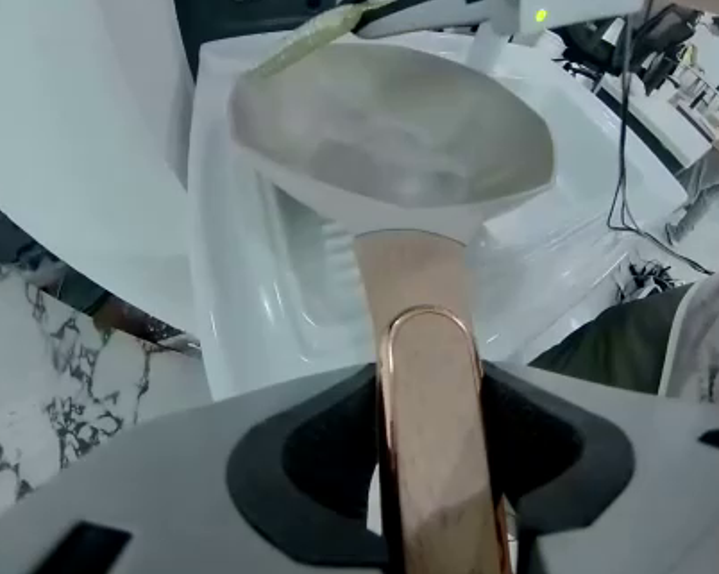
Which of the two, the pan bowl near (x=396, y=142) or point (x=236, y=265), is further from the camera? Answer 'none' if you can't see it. the pan bowl near (x=396, y=142)
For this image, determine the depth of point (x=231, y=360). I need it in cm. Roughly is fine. about 16 cm
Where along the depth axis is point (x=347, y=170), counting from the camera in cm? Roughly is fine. about 28 cm
